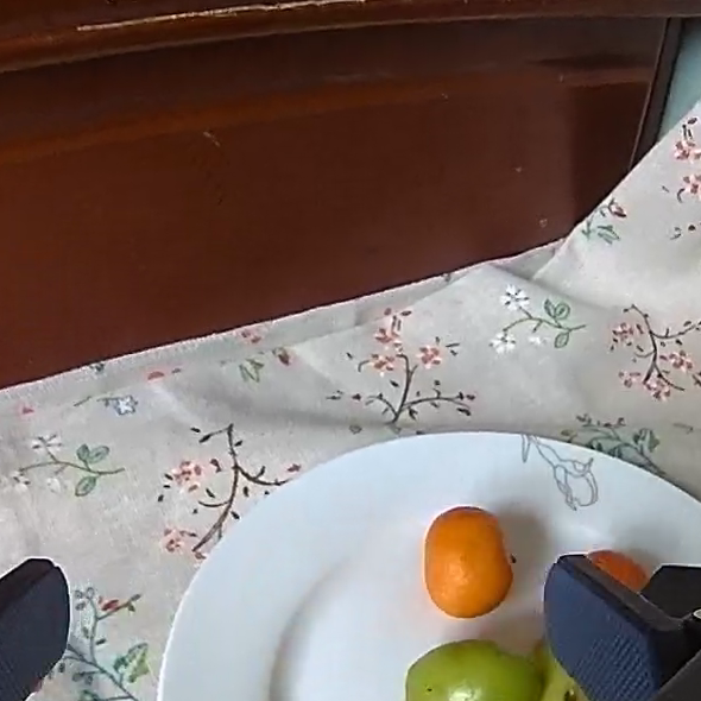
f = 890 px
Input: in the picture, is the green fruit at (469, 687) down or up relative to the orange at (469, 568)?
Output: down
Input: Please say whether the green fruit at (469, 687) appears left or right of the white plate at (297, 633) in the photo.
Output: right
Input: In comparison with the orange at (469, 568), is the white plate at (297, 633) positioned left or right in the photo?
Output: left
